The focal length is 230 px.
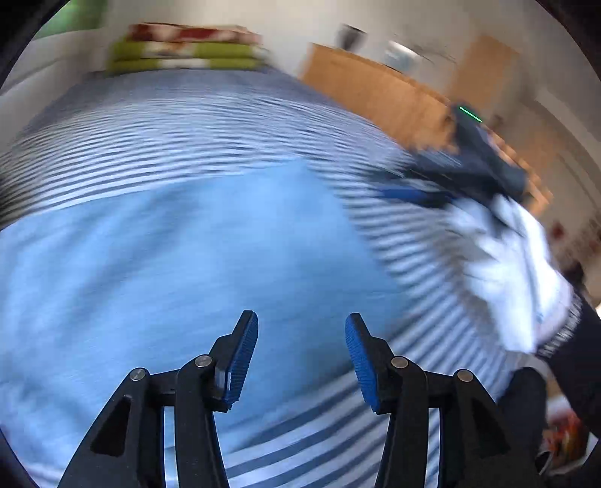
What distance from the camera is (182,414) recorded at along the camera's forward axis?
49mm

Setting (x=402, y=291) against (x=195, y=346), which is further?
(x=402, y=291)

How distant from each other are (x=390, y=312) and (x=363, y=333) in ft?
0.57

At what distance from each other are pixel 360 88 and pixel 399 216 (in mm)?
918

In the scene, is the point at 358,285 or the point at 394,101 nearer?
the point at 358,285

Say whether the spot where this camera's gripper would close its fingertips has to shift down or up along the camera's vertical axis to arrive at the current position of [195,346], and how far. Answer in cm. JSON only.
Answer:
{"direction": "down", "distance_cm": 4.4}

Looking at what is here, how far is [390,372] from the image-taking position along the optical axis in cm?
7.3

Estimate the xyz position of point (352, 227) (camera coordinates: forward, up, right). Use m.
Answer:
(0.318, 0.036, 0.074)

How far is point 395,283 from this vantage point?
0.925 feet

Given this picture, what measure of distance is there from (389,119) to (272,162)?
2.259 feet

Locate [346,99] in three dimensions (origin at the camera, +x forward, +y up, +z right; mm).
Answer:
(997, 804, 244)

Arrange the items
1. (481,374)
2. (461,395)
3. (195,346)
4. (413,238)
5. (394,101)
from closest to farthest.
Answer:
(461,395) → (195,346) → (481,374) → (413,238) → (394,101)

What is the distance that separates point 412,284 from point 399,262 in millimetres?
38

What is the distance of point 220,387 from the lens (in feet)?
0.22

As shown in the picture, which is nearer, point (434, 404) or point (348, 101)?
point (434, 404)

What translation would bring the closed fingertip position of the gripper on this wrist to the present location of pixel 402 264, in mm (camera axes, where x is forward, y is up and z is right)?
(181, 19, 148)

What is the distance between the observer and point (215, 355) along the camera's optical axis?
81 millimetres

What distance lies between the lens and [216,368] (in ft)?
0.24

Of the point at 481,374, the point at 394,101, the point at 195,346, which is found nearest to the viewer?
the point at 195,346

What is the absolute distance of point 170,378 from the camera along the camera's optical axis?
0.07 metres

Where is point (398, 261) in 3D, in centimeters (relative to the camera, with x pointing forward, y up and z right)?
(31.2, -1.2, 14.2)

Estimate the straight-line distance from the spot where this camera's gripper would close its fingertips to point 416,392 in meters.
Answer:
0.08

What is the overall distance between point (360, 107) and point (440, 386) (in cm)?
117.7

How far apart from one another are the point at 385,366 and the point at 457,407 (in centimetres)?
3.4

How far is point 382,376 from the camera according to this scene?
7.3 cm

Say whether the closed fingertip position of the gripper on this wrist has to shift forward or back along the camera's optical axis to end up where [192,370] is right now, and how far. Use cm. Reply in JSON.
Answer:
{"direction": "back", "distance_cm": 6.1}

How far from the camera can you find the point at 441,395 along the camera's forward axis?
0.06m
